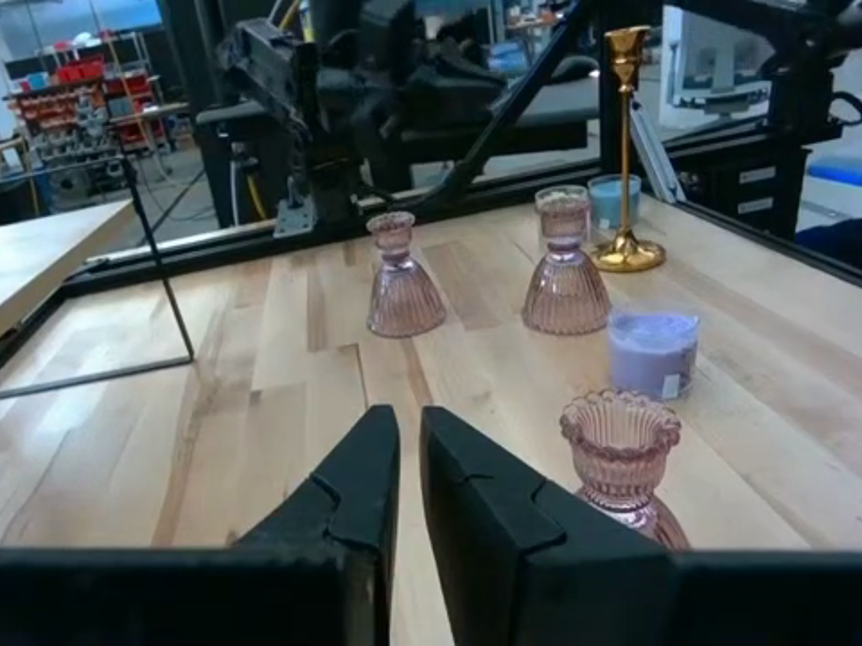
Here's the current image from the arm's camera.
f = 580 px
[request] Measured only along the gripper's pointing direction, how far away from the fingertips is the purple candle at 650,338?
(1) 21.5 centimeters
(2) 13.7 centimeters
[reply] 1
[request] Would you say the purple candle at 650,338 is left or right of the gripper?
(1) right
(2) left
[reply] 1
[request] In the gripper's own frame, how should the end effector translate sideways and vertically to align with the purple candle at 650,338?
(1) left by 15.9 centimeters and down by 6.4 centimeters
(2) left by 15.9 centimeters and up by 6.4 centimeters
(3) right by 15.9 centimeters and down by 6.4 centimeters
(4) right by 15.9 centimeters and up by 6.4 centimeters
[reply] 3
